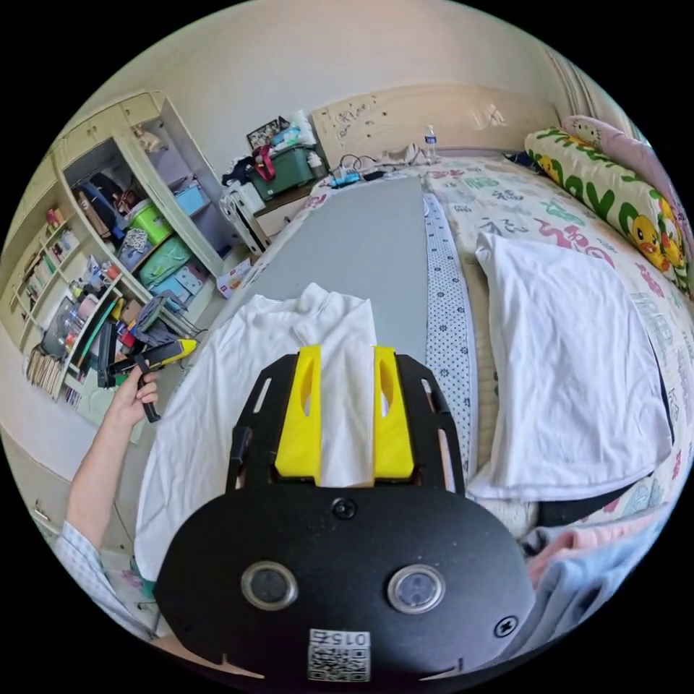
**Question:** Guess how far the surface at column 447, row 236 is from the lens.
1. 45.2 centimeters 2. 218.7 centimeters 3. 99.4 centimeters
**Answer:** 1

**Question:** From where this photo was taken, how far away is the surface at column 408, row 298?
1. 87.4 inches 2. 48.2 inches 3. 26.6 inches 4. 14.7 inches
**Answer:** 4

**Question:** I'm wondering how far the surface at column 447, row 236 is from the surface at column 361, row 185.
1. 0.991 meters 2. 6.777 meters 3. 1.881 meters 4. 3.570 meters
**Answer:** 1

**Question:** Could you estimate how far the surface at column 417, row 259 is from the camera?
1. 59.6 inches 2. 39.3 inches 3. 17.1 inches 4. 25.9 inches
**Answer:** 3

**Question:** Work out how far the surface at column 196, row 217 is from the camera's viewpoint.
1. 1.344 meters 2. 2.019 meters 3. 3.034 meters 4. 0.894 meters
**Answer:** 2

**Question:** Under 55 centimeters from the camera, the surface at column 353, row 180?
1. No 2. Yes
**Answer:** 1

